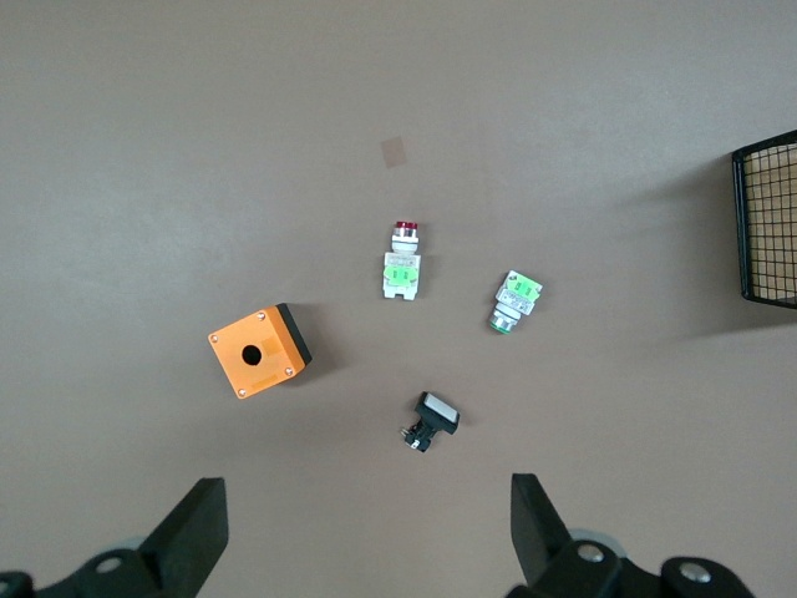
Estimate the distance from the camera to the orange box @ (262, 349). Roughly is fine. 51 cm
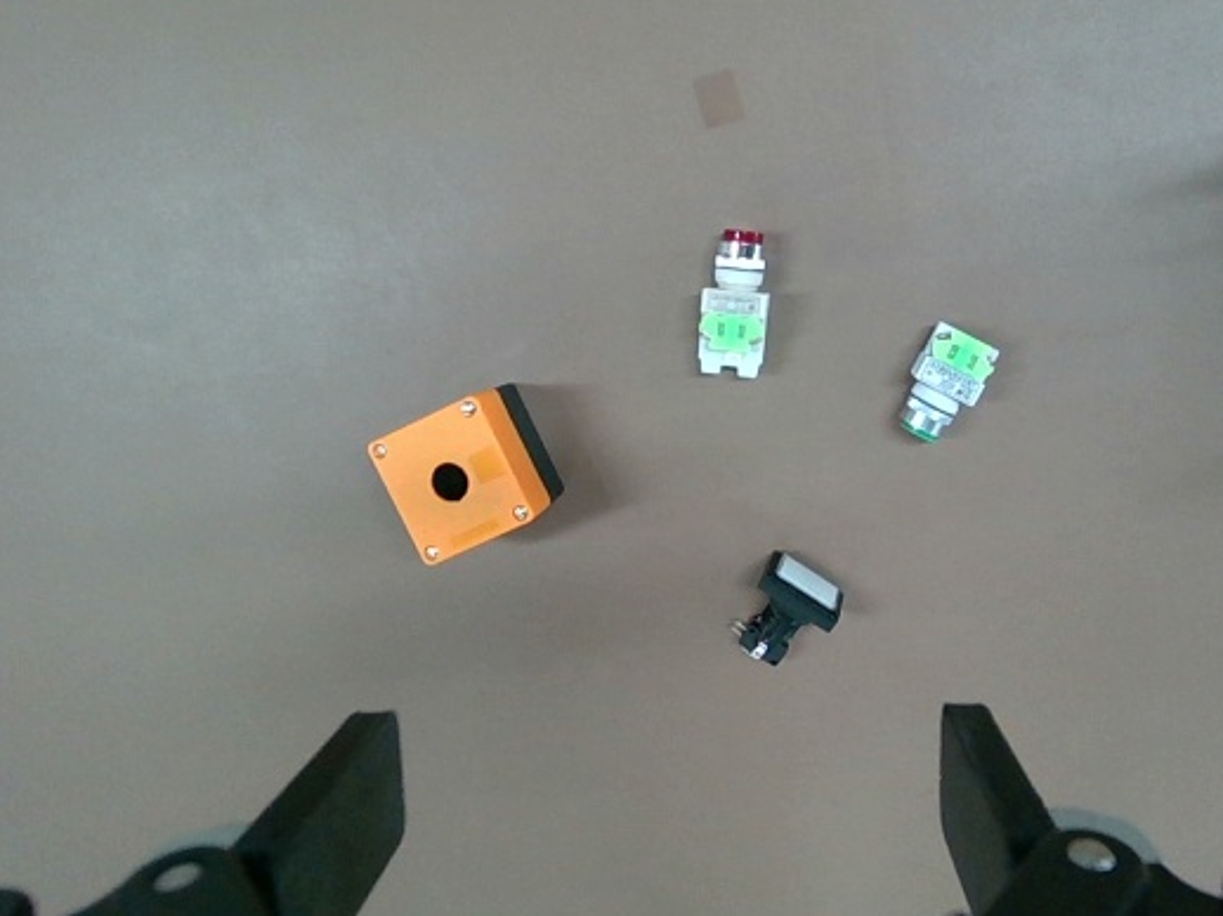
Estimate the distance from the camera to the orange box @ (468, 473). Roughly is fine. 51 cm
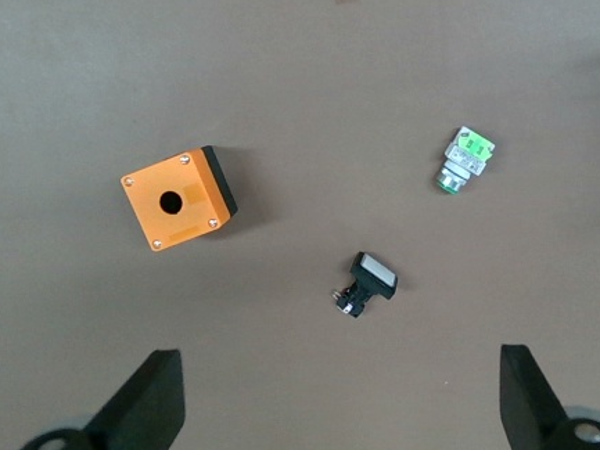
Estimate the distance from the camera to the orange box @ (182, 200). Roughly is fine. 51 cm
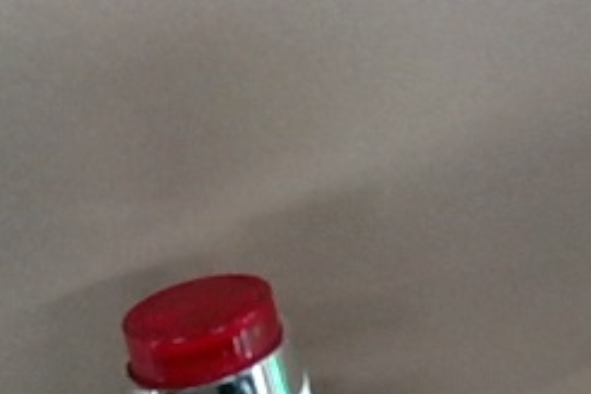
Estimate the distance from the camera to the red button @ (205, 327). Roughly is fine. 14 cm
